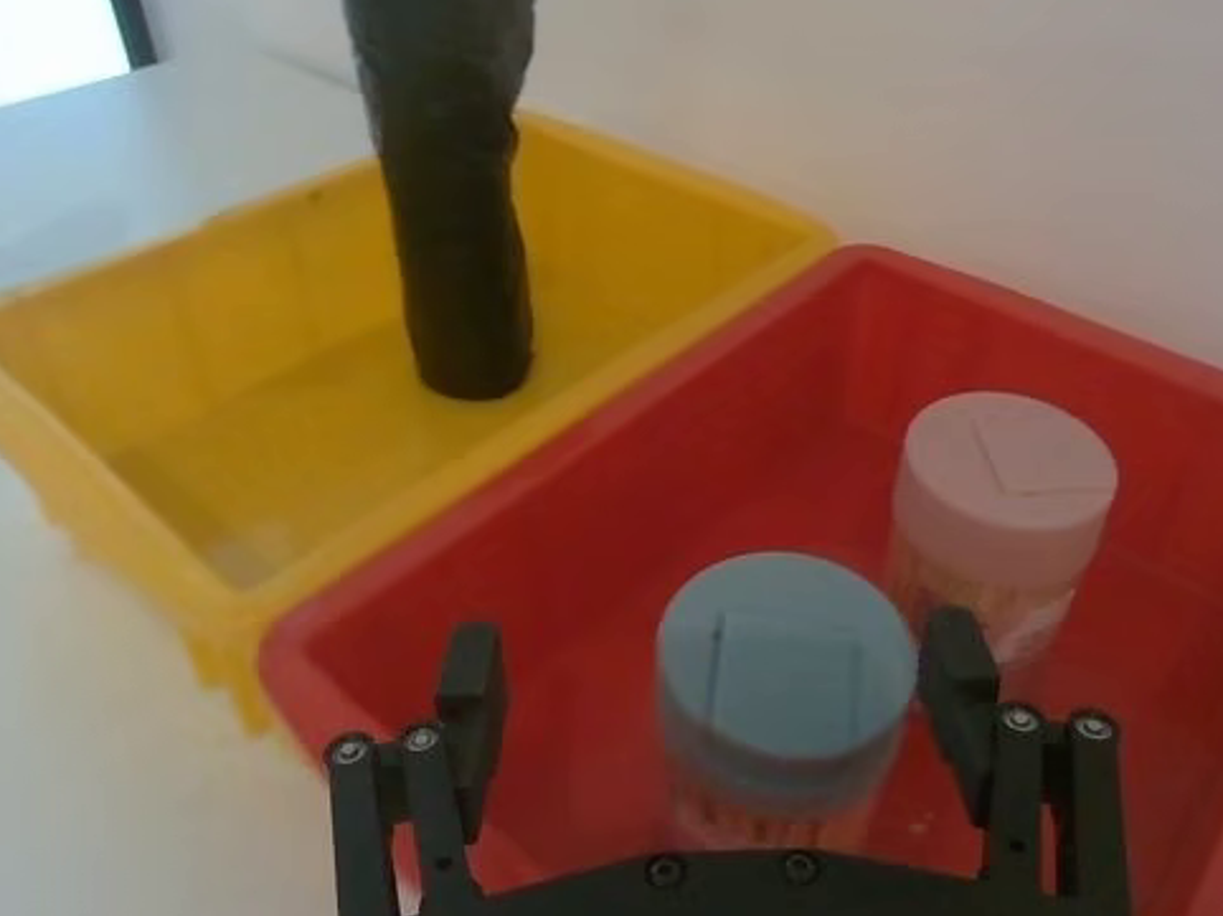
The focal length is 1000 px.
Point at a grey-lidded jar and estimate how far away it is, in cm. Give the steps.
Pixel: (785, 686)
Endpoints: (786, 551), (786, 818)
Size in pixels = 818 - 551 = 267 px
Actual size: about 5.3 cm
Depth = focal length * actual size / size in pixels = 1000 * 5.3 / 267 = 19.9 cm
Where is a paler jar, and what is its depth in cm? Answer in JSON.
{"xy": [1000, 508], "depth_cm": 22.6}
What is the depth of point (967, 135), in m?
0.35
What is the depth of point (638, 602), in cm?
30.5
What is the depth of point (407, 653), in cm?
24.4
